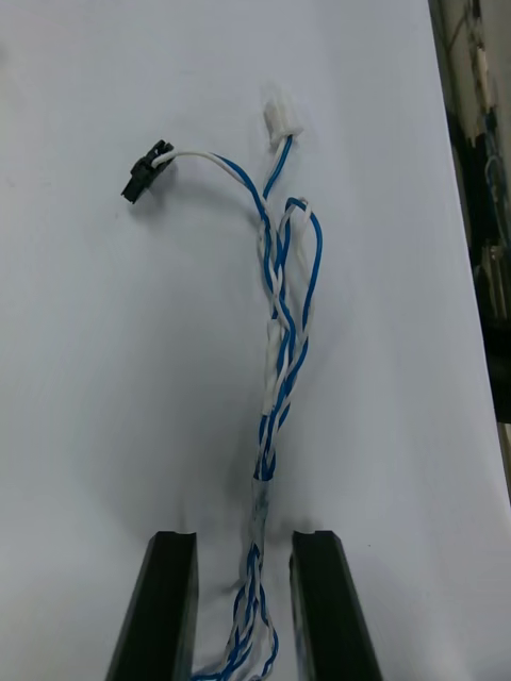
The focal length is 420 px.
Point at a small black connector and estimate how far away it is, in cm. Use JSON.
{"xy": [143, 173], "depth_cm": 8.0}
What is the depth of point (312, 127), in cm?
9.0
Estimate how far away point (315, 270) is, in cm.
9.7
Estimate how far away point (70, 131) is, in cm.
8.8
